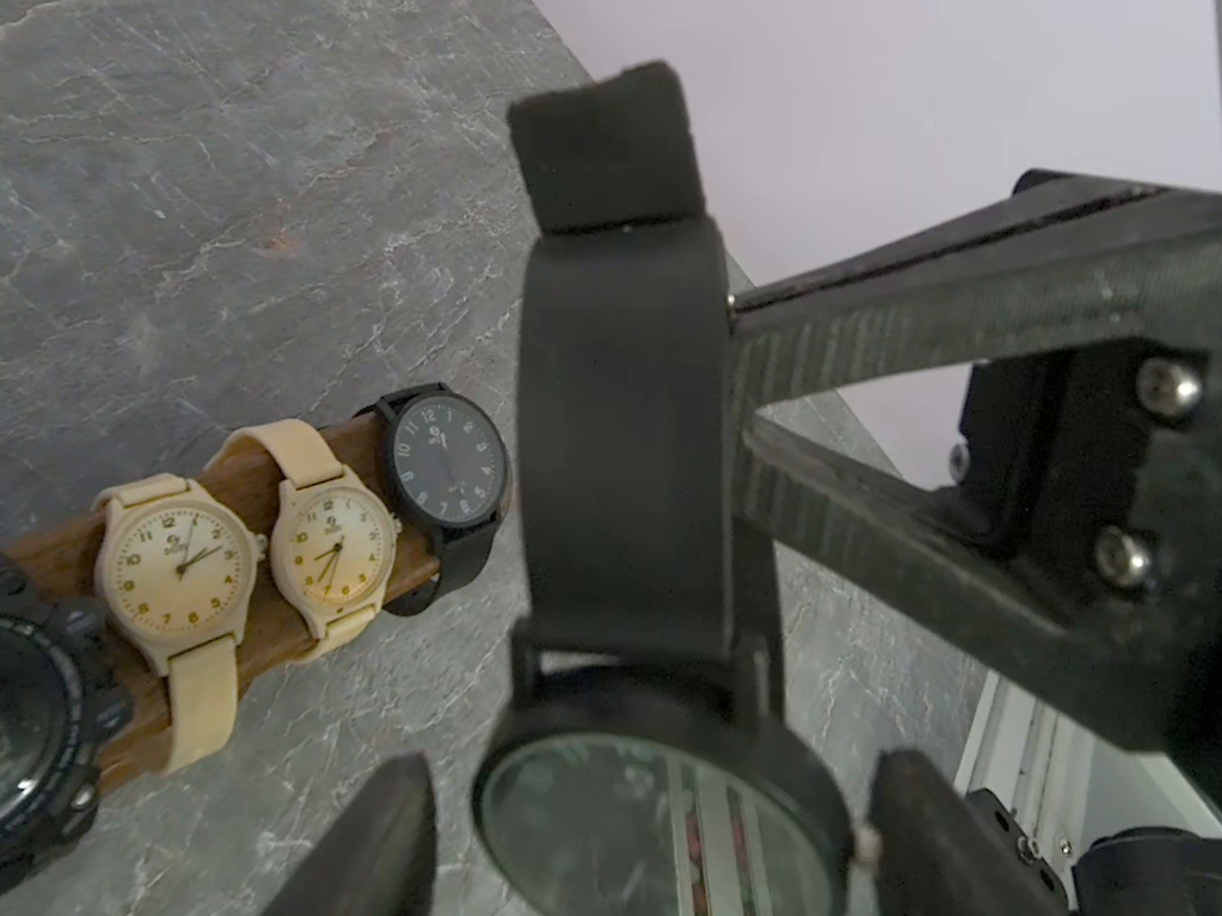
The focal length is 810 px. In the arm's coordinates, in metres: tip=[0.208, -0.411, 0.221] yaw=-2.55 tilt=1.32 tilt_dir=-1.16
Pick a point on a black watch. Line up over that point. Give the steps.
Black watch: at (655, 848)
Where the gripper would land: (639, 801)
Error right in the image ~ -0.006 m
Error up in the image ~ -0.008 m
Image right, in the arm's axes = (cos(yaw), sin(yaw)) = (cos(-2.55), sin(-2.55)) = (-0.830, -0.558)
Image up, in the arm's axes = (-sin(yaw), cos(yaw)) = (0.558, -0.830)
Move = error right * image right + error up * image up = -0.006 * (-0.830, -0.558) + (-0.008) * (0.558, -0.830) = (0.001, 0.010) m
New position = tip + move = (0.208, -0.411) + (0.001, 0.010) = (0.209, -0.401) m
Length of the move = sqrt(0.001**2 + 0.010**2) = 0.010 m
Lined up to begin with (within 0.02 m)? 0.010 < 0.02, so yes
